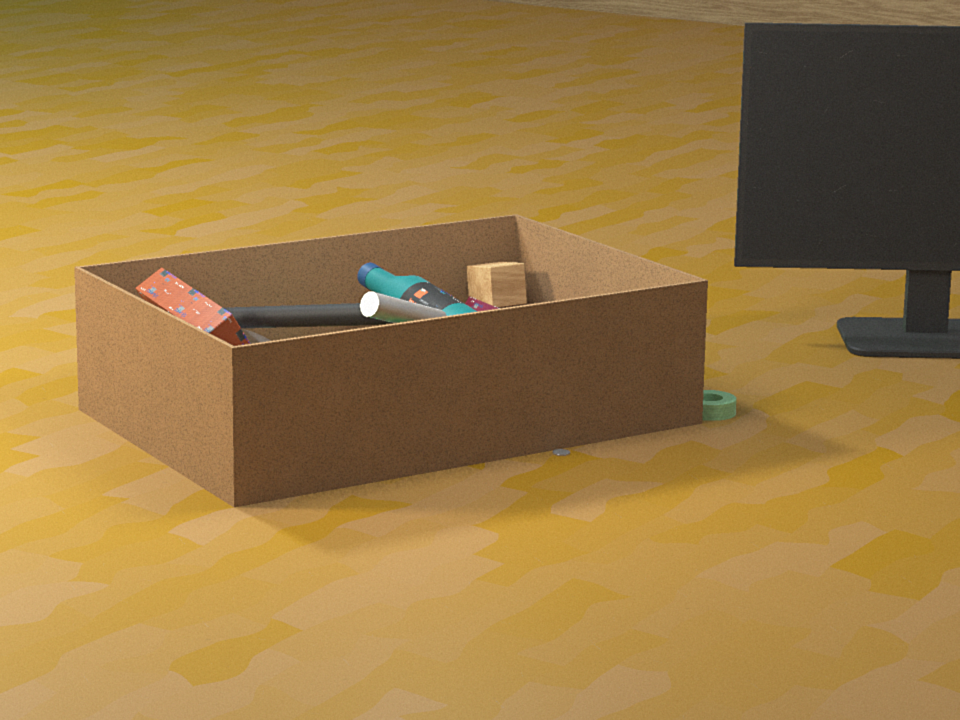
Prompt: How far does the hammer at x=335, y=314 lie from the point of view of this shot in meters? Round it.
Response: 2.8 metres

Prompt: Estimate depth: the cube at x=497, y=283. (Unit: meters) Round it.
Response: 3.0 metres

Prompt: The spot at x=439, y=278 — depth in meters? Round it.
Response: 3.1 metres

